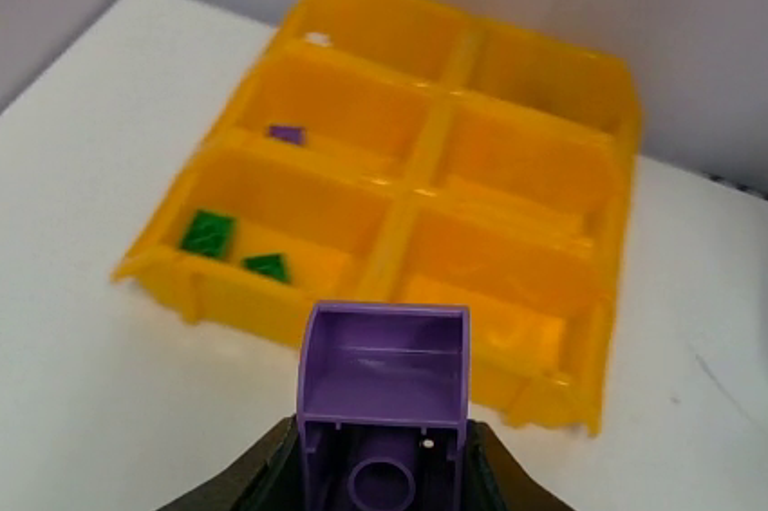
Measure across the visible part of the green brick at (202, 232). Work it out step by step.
True span ≈ 3.2 cm
Opposite edges: (188, 229), (230, 240)
Span in the image = √((230 - 188)² + (240 - 229)²) = 43 px
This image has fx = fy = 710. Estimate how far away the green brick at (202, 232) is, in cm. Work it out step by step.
Distance from the camera = focal length × true span / span in the image = 710 × 3.2 / 43 = 52.8 cm
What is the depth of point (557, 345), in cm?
55.8
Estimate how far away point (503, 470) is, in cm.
11.3
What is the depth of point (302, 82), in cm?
59.4
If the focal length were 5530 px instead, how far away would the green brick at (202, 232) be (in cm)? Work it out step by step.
Distance from the camera = focal length × true span / span in the image = 5530 × 3.2 / 43 = 411.5 cm
